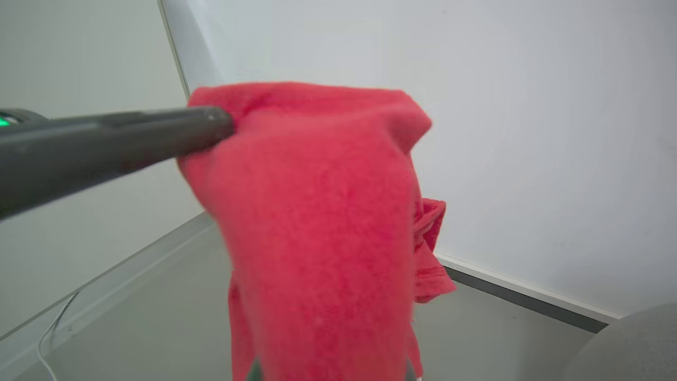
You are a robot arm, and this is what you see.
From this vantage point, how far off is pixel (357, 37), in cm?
44.3 cm from the camera.
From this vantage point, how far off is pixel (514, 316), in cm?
46.6 cm from the camera.
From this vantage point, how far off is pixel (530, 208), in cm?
42.2 cm from the camera.
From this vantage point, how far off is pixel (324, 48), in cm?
48.3 cm from the camera.
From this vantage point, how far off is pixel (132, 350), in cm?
47.1 cm from the camera.
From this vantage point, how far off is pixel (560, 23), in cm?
30.3 cm from the camera.
